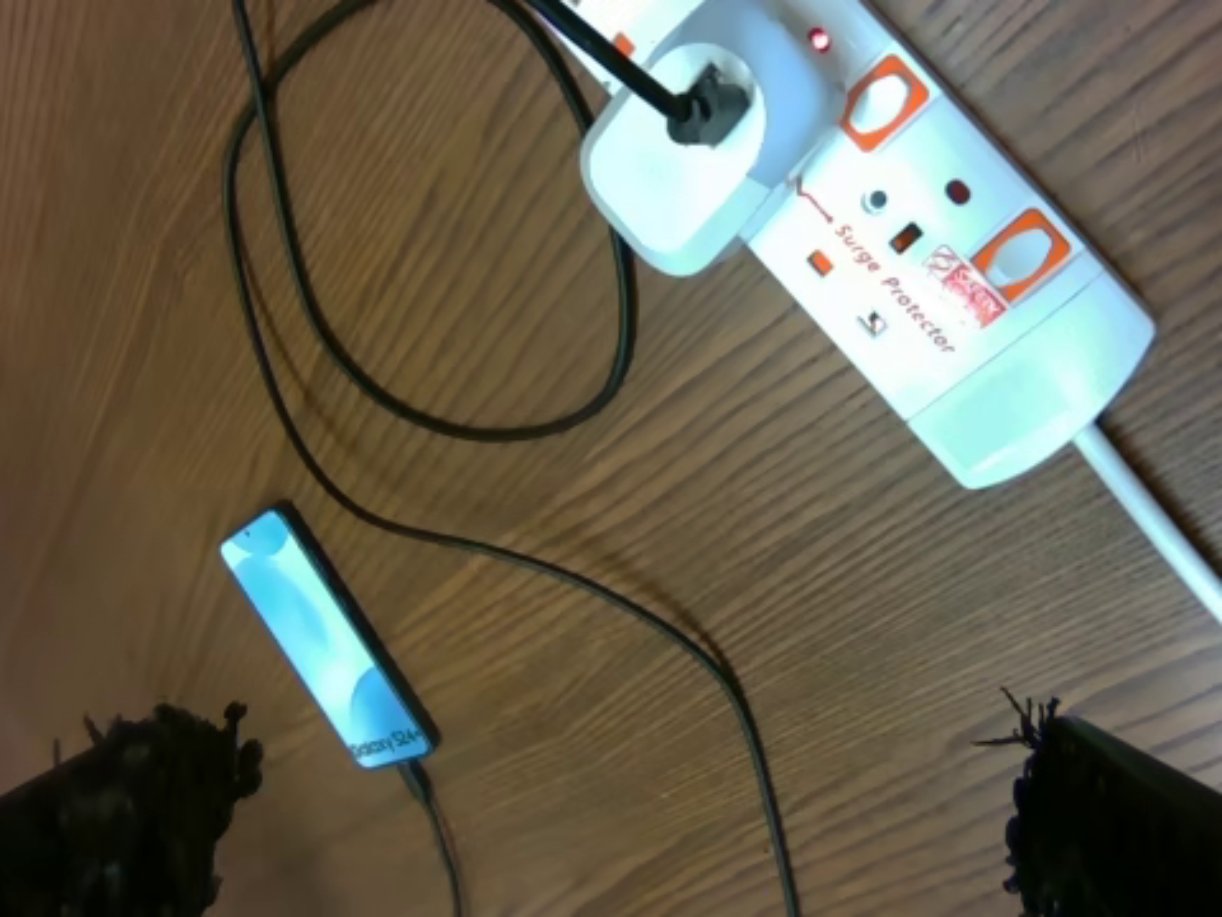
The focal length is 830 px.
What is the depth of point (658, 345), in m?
0.300
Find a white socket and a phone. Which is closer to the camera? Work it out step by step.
White socket: at (961, 294), depth ~ 22.1 cm
Phone: at (324, 640), depth ~ 45.2 cm
Comparison: 22.1 < 45.2
Answer: white socket
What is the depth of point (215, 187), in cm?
37.7
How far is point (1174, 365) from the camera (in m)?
0.226
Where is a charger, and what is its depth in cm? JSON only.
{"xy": [698, 105], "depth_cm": 20.1}
